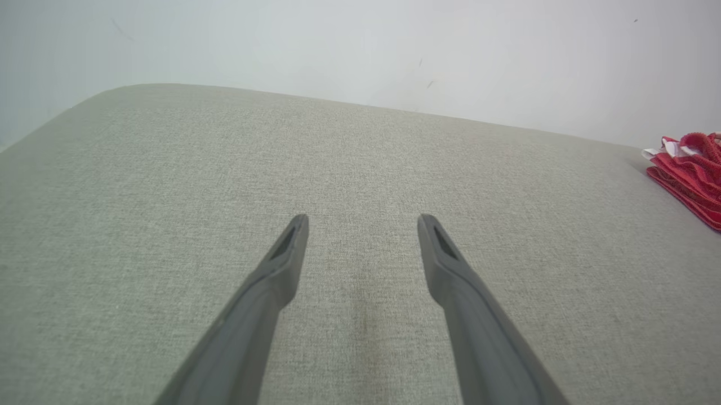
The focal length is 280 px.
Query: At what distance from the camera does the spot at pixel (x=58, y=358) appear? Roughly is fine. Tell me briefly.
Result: The distance from the camera to the spot at pixel (x=58, y=358) is 11 cm.
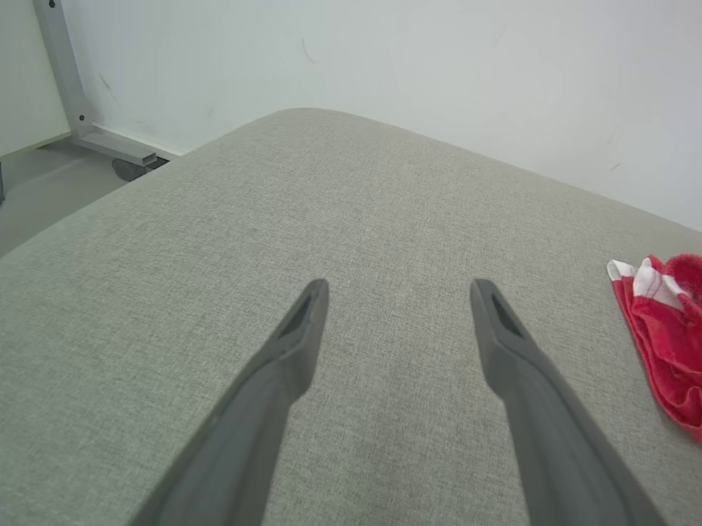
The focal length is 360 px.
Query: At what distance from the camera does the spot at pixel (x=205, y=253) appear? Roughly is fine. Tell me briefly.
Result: The distance from the camera to the spot at pixel (x=205, y=253) is 23 cm.
